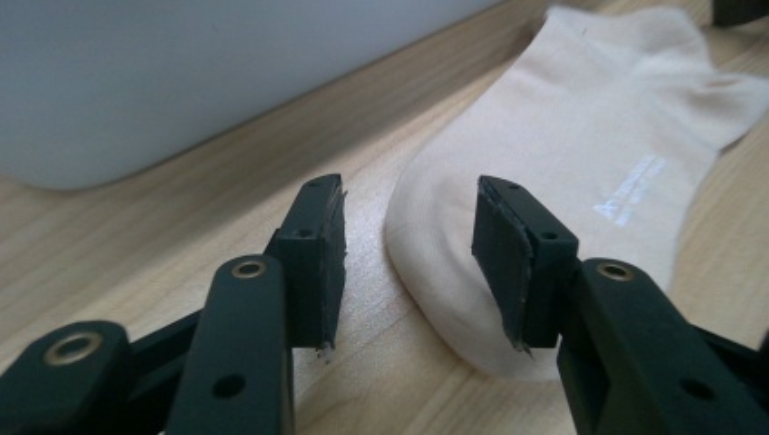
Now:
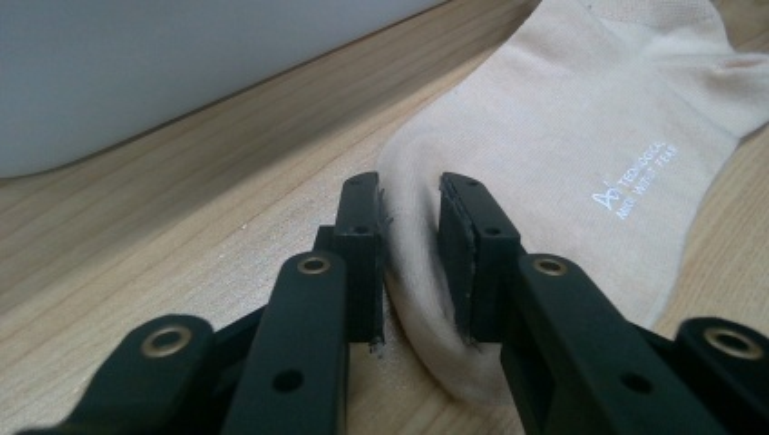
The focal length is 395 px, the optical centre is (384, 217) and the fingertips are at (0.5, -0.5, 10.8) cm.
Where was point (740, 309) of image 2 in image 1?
[716, 302]
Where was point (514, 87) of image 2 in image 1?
[519, 108]
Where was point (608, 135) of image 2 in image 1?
[604, 150]
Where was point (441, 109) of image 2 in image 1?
[454, 125]
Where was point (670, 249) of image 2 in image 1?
[664, 251]
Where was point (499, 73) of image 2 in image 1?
[506, 95]
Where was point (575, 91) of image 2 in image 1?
[574, 111]
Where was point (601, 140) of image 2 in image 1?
[598, 155]
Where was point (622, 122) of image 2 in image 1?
[616, 138]
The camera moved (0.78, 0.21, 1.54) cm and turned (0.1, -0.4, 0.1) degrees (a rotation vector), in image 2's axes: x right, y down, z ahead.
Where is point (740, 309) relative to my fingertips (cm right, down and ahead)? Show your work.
In image 1: (716, 302)
Lens distortion: small
Corrected for the turn = (716, 302) rotated by (-0.1, 0.4, -0.1) degrees = (721, 303)
Parallax in x = 721 - 740 = -19 px
Pixels from centre = 721 - 384 = 337 px
Depth = (focal length * move right - pixels from centre * move ahead) / parallax = (395 * 0.78 - 337 * 1.54) / (-19) = (308.1 - 518.98) / (-19) = -210.88 / (-19) = 11.1 cm
Right of the camera = (x - centre x) * depth / focal length = (740 - 384) * 11.1 / 395 = 10.0 cm
Down from the camera = (y - centre y) * depth / focal length = (309 - 217) * 11.1 / 395 = 2.6 cm
Offset = (right, down, depth) - fingertips = (10.0, 2.6, 11.1) - (0.5, -0.5, 10.8) = (9.5, 3.1, 0.3) cm
Between the fingers? no
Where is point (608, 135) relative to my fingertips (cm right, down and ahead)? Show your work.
In image 1: (604, 150)
Lens distortion: small, but the parallax is too slight for a reliable depth
Depth ~ 12.9 cm
Right of the camera = (x - centre x) * depth / focal length = (608 - 384) * 12.9 / 395 = 7.3 cm
Down from the camera = (y - centre y) * depth / focal length = (135 - 217) * 12.9 / 395 = -2.7 cm
Offset = (right, down, depth) - fingertips = (7.3, -2.7, 12.9) - (0.5, -0.5, 10.8) = (6.8, -2.2, 2.1) cm
Between the fingers? no
